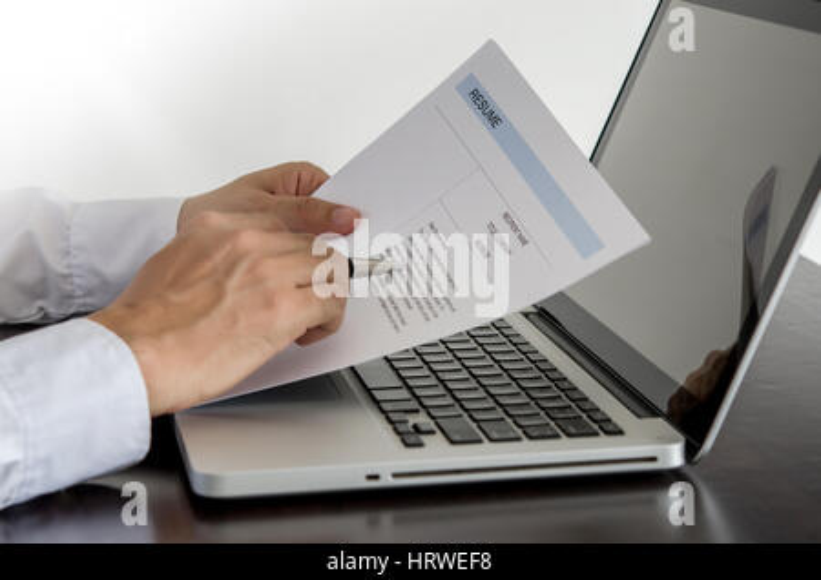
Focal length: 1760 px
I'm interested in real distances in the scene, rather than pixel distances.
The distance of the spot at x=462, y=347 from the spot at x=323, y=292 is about 13.3cm.
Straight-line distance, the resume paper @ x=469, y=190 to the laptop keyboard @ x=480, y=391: 10.2cm.
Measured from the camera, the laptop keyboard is 88.9cm away.
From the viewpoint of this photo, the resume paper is 87.3cm away.
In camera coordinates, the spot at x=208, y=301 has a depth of 85.2cm.
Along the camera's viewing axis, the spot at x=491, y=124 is 88.4cm out.
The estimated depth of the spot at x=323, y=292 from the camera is 86.5cm.
